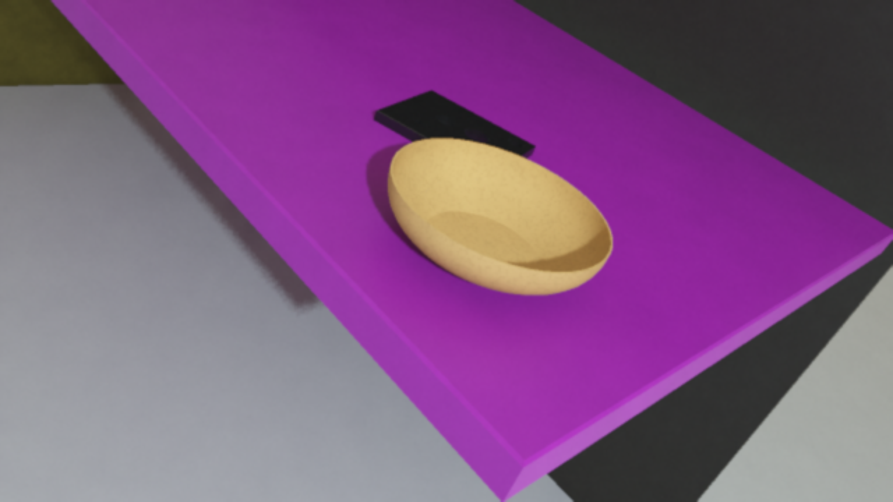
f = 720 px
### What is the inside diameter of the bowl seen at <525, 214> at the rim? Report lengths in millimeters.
141

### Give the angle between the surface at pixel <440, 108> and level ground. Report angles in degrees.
0

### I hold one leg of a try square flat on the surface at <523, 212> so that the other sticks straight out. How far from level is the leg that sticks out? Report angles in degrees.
56

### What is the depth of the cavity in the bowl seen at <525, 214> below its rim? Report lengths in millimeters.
37

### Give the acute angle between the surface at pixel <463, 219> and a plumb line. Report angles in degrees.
90

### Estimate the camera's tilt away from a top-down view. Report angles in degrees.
58

